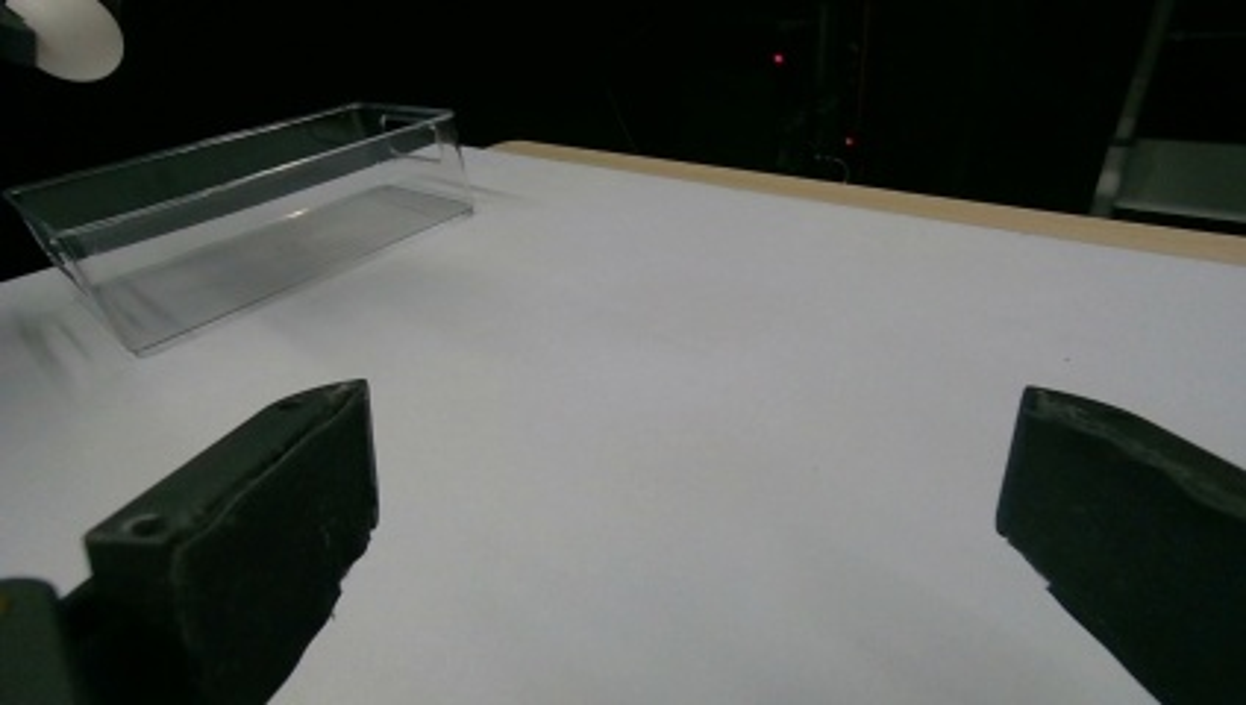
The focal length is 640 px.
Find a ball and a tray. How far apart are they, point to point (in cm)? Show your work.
Ball: pixel (69, 33), depth ~ 27.9 cm
Tray: pixel (251, 207), depth ~ 38.0 cm
Gap in the image plane ~ 5.7 cm
Depth gap = 38.0 - 27.9 = 10.1 cm
Distance = sqrt(gap in the image plane**2 + depth gap**2) = sqrt(5.7**2 + 10.1**2) = 11.6 cm
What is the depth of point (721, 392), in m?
0.280
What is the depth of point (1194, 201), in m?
1.371
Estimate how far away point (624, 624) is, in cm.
19.1
